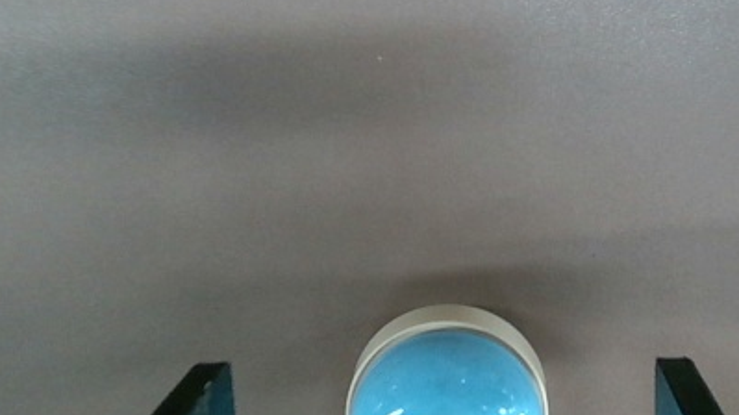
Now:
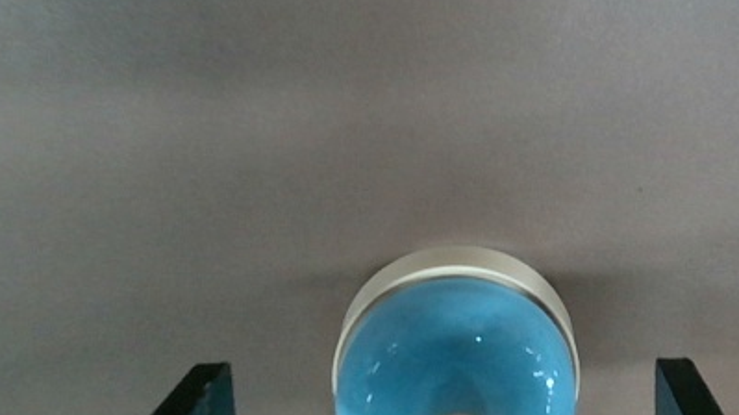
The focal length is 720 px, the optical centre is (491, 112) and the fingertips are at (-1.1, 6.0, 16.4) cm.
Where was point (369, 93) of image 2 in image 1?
[367, 149]
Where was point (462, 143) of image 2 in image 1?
[451, 198]
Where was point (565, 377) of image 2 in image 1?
[534, 413]
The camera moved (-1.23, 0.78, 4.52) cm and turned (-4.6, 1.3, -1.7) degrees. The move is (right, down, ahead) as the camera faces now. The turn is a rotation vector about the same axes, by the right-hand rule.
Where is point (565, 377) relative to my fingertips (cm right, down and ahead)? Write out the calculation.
In image 1: (534, 413)
Lens distortion: small
Corrected for the turn = (534, 413) rotated by (4.6, -1.3, 1.7) degrees = (509, 348)
Parallax in x = 509 - 565 = -56 px
Pixels from centre = 509 - 491 = 18 px
Depth = (focal length × move right - pixels from centre × move ahead) / parallax = (720 × (-1.23) - 18 × 4.52) / (-56) = (-885.6 - 81.36) / (-56) = -966.96 / (-56) = 17.3 cm
Right of the camera = (x - centre x) × depth / focal length = (565 - 491) × 17.3 / 720 = 1.8 cm
Down from the camera = (y - centre y) × depth / focal length = (377 - 112) × 17.3 / 720 = 6.4 cm
From the fingertips = (right, down, depth) - fingertips = (1.8, 6.4, 17.3) - (-1.1, 6.0, 16.4) = (2.9, 0.4, 0.9) cm
If I closed now, would that point be between the fingertips? maybe
